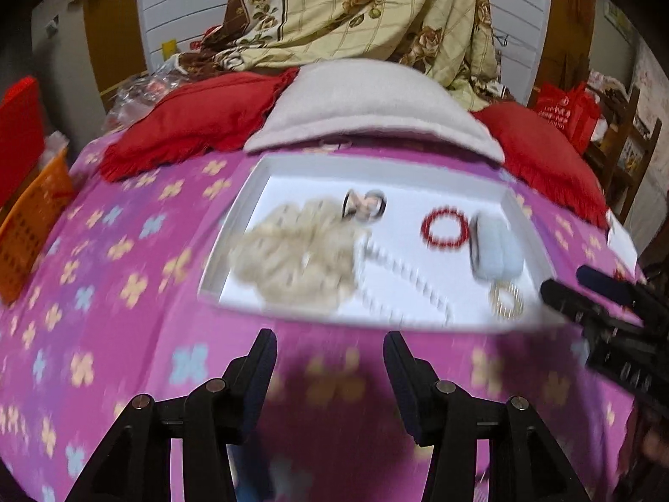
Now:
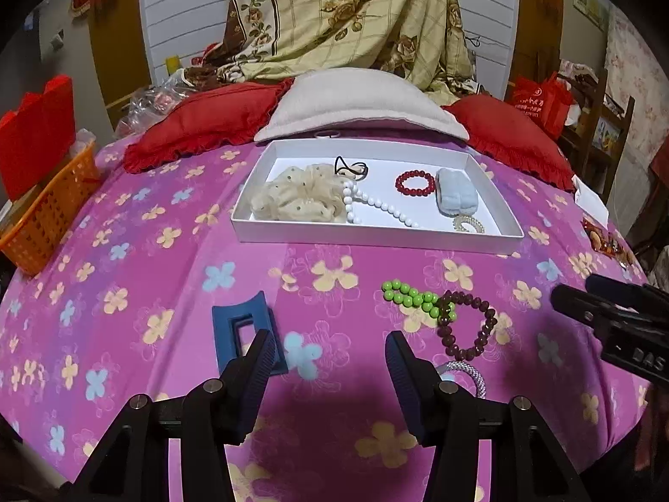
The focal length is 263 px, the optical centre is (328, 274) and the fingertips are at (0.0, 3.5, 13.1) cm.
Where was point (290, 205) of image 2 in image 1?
[279, 274]
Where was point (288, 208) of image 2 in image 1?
[275, 280]
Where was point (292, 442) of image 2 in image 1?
out of view
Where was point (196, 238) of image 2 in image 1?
[161, 300]
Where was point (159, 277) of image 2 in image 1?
[123, 348]
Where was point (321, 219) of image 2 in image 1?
[320, 298]
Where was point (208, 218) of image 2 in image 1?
[176, 270]
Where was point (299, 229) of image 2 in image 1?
[288, 319]
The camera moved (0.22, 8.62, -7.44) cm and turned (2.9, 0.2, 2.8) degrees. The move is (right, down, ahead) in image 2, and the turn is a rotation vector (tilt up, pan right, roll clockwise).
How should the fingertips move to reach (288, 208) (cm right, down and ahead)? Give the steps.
Same point in image 1: (275, 280)
Lens distortion: small
Corrected for the turn = (275, 280) rotated by (-2.9, -0.2, -2.8) degrees = (275, 296)
Shift in y = 296 − 208 = 88 px
Pixels from centre = 296 − 274 = 22 px
Depth = (focal length × move down − pixels from centre × move ahead) / shift = (263 × 8.62 − 22 × (-7.44)) / 88 = (2267.06 − (-163.68)) / 88 = 2430.74 / 88 = 27.6 cm
Right of the camera ≈ -4.4 cm
Down from the camera ≈ -7.1 cm
From the fingertips = (right, down, depth) − fingertips = (-4.4, -7.1, 27.6) − (0.0, 3.5, 13.1) = (-4.4, -10.6, 14.5) cm
Between the fingers? no
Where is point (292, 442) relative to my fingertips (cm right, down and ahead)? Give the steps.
Same point in image 1: out of view, so can't triangulate
Depth ≈ 16.0 cm
Right of the camera ≈ -2.6 cm
Down from the camera ≈ 12.1 cm
From the fingertips = (right, down, depth) − fingertips = (-2.6, 12.1, 16.0) − (0.0, 3.5, 13.1) = (-2.6, 8.6, 2.9) cm
Between the fingers? no
